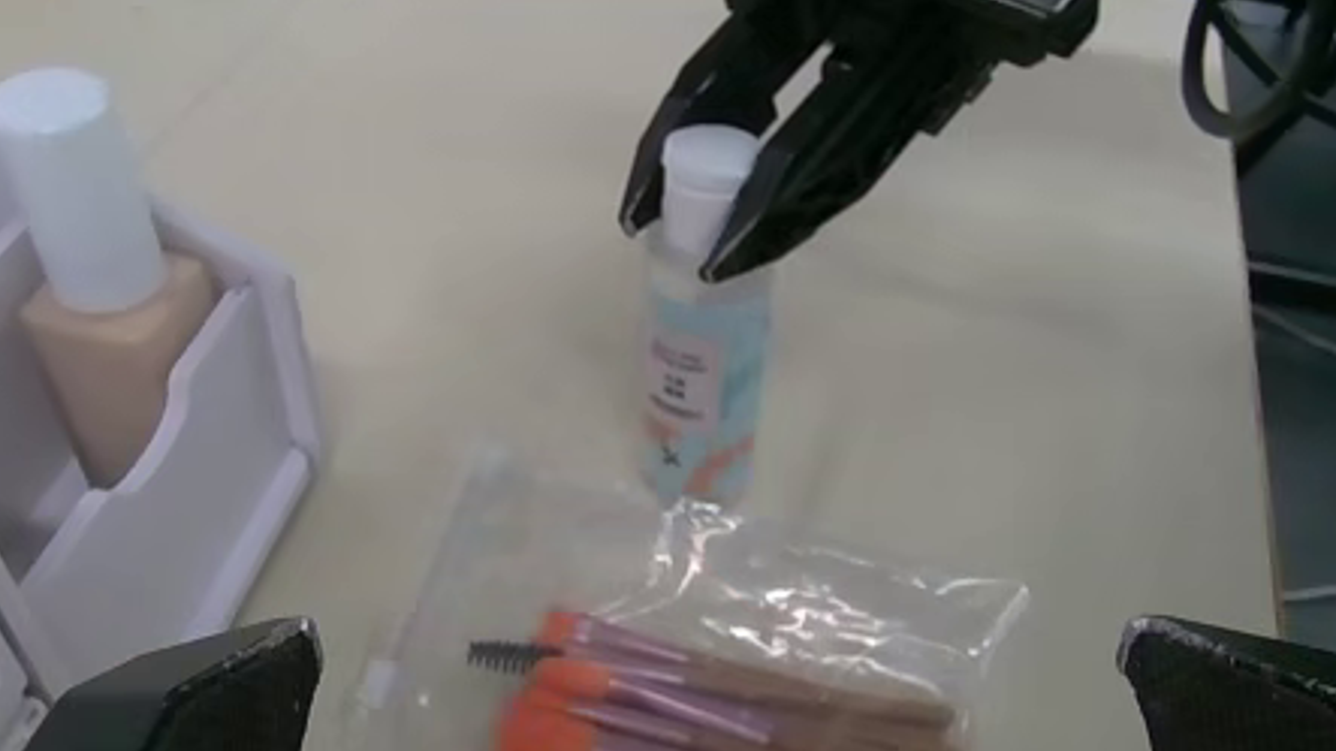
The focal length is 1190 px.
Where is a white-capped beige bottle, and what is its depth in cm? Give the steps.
Location: (122, 306)
Opposite edges: (21, 76), (162, 410)
Apparent size = sqrt((162 - 21)**2 + (410 - 76)**2) = 363 px
Actual size ~ 7.3 cm
Depth = focal length * actual size / apparent size = 1190 * 7.3 / 363 = 23.9 cm
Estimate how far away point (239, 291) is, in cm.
28.1
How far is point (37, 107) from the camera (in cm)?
23.4
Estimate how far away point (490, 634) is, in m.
0.297
